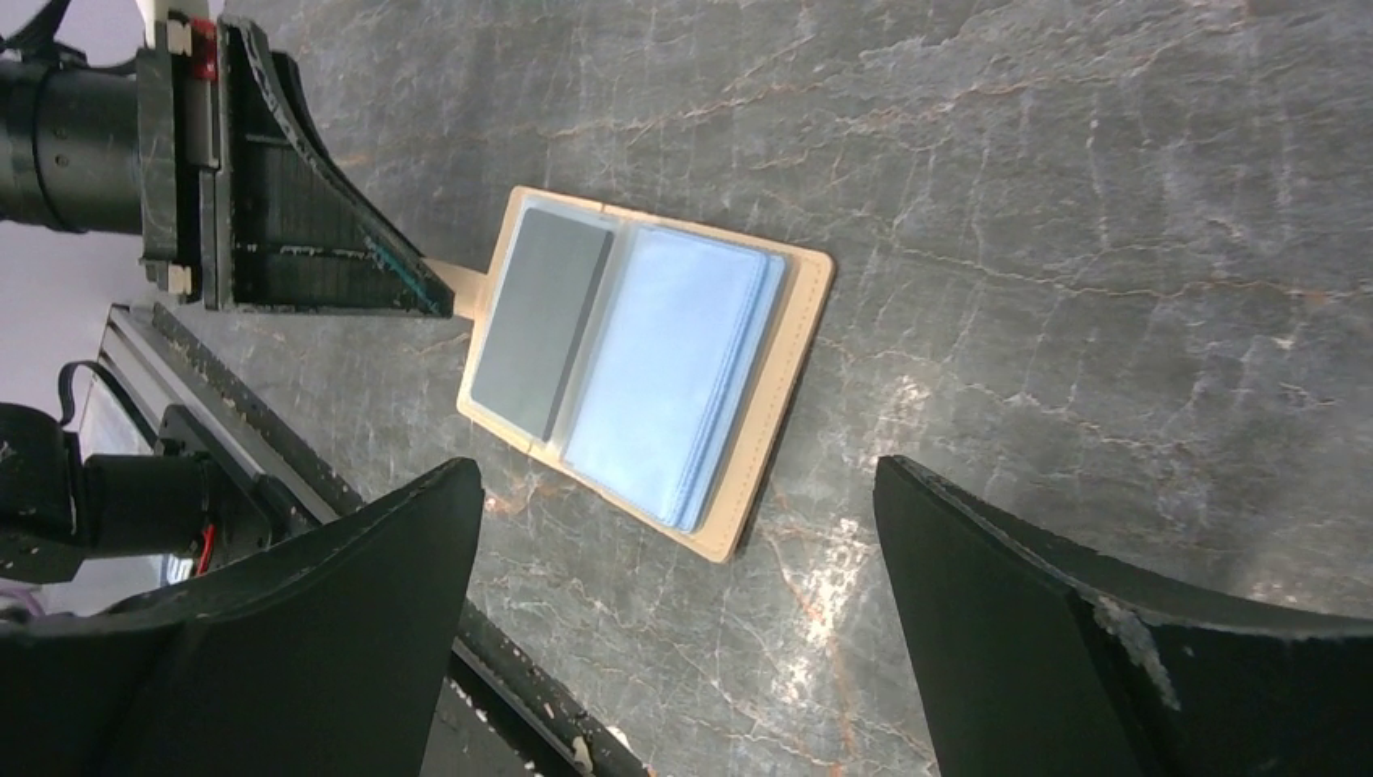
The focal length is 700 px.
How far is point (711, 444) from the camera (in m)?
0.230
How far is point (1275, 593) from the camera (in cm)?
14.9
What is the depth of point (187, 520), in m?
0.424
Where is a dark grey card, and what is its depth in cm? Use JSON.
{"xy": [556, 266], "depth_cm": 28.1}
